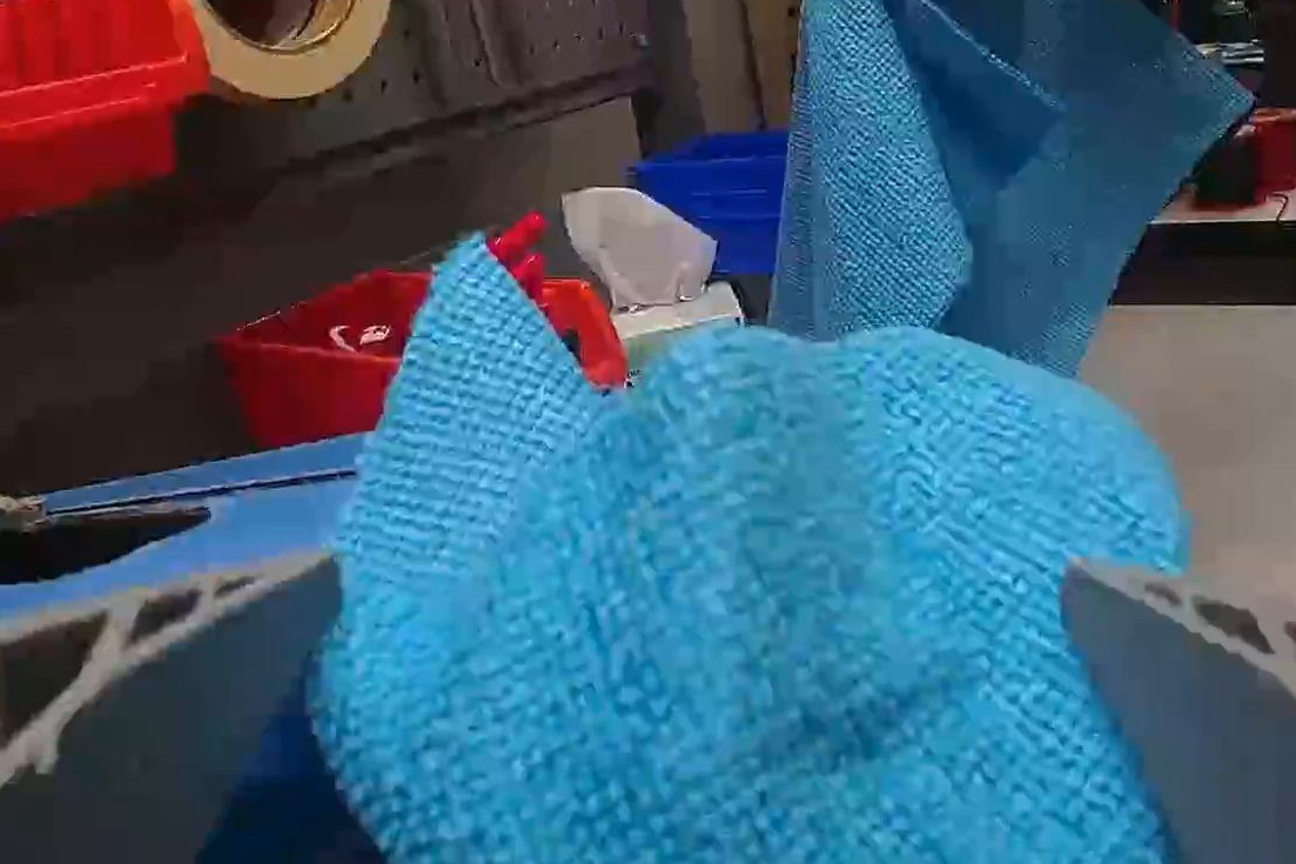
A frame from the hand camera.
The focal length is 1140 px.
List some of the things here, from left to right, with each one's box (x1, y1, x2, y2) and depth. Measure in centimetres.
red plastic bin: [214, 215, 626, 447], 46.9 cm
white tissue box: [612, 281, 744, 373], 70.1 cm
blue plastic bin: [631, 129, 788, 276], 73.9 cm

